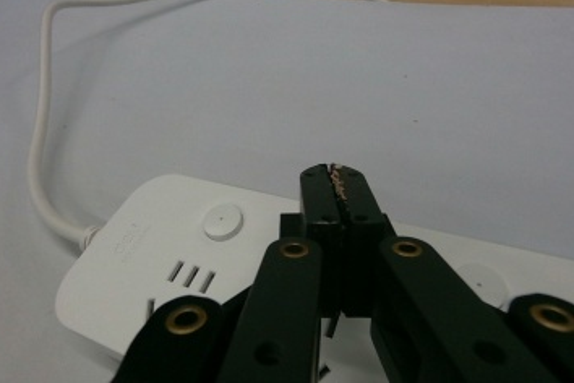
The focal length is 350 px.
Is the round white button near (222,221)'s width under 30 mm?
yes
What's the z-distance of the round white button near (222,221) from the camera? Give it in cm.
It's about 13 cm away.
